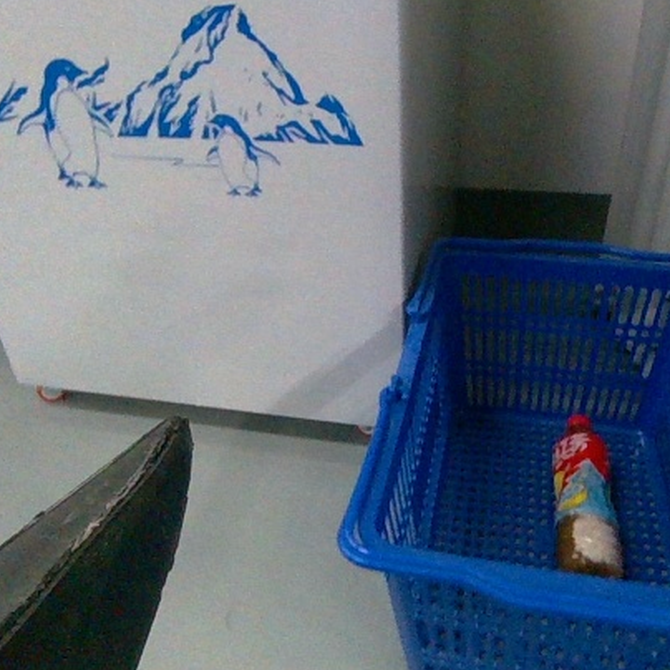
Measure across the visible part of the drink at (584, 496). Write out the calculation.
Physical size ≈ 5.7 cm
Endpoints: (555, 498), (611, 496)
Size in pixels = √((611 - 555)² + (498 - 496)²) = 56 px
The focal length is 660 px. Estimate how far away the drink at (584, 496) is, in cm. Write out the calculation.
Distance = focal length · physical size / size in pixels = 660 · 5.7 / 56 = 67.2 cm
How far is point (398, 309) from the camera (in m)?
0.678
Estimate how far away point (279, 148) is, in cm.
60.3
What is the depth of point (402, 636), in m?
0.512
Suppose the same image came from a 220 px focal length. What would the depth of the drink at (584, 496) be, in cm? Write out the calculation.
Distance = focal length · physical size / size in pixels = 220 · 5.7 / 56 = 22.4 cm
